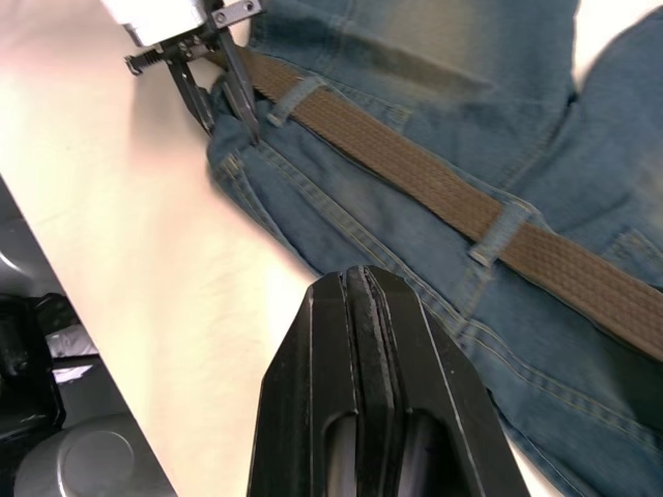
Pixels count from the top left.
depth at the surface at (378,34) - 32 centimeters
depth at the surface at (87,458) - 30 centimeters
depth at the surface at (106,177) - 34 centimeters
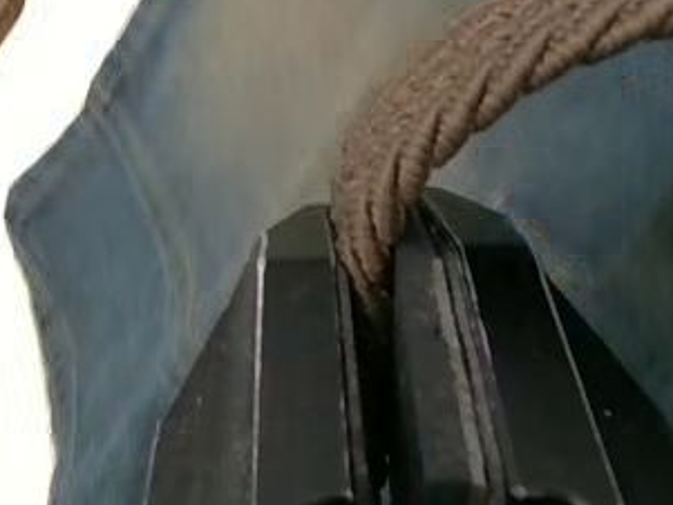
depth at the surface at (455,401) - 6 centimeters
depth at the surface at (352,229) - 8 centimeters
depth at the surface at (86,367) - 29 centimeters
